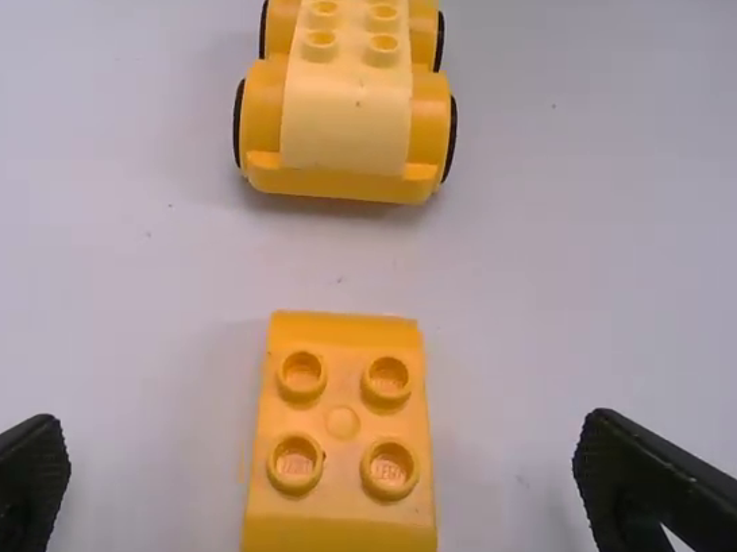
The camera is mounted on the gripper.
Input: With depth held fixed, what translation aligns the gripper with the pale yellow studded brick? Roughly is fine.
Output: right: 0.01 meters / up: 0.05 meters
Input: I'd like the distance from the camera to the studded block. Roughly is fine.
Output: approx. 0.09 meters
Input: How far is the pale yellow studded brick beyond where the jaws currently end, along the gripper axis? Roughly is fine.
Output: approx. 0.07 meters
